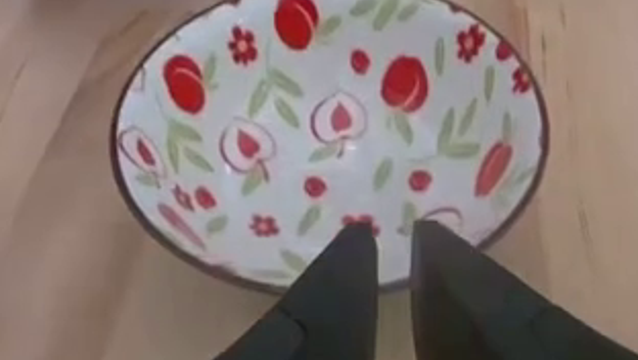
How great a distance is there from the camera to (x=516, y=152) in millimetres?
183

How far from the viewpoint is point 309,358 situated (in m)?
0.064

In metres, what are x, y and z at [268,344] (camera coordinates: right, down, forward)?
(-0.005, 0.016, 0.067)

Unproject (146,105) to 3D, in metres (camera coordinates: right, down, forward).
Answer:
(-0.051, -0.023, 0.200)

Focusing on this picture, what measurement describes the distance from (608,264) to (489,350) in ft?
0.529

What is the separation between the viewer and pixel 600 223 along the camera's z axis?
0.731 feet

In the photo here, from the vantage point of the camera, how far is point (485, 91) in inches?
7.93

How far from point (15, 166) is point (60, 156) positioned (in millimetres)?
17

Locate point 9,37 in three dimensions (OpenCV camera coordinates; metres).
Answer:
(-0.141, -0.065, 0.303)

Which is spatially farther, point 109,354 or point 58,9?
point 58,9

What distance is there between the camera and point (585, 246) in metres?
0.217

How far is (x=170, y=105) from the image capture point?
20.8 cm

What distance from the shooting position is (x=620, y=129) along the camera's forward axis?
0.815 ft

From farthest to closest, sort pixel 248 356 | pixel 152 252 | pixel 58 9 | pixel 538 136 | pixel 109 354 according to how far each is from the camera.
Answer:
pixel 58 9 > pixel 152 252 > pixel 109 354 > pixel 538 136 > pixel 248 356

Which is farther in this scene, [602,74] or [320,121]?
[602,74]

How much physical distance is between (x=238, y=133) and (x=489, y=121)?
0.084 metres

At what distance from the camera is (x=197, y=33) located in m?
0.215

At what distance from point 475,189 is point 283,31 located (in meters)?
0.083

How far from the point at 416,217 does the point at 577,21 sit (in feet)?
0.457

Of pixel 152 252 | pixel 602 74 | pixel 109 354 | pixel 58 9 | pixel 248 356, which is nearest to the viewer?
pixel 248 356

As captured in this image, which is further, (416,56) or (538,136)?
(416,56)

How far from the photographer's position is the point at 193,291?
0.709 ft

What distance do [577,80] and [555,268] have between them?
91mm
